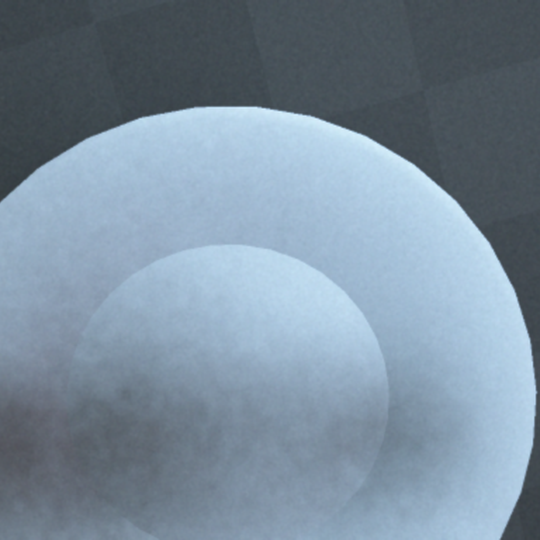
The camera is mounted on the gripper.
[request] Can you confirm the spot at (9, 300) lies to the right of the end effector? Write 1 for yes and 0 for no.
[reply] 0
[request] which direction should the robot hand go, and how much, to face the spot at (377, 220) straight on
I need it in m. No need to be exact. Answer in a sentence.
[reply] The move is 0.03 m right and 0.04 m up.
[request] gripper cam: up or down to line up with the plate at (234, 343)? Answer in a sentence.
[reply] It has to go up to point at the plate.
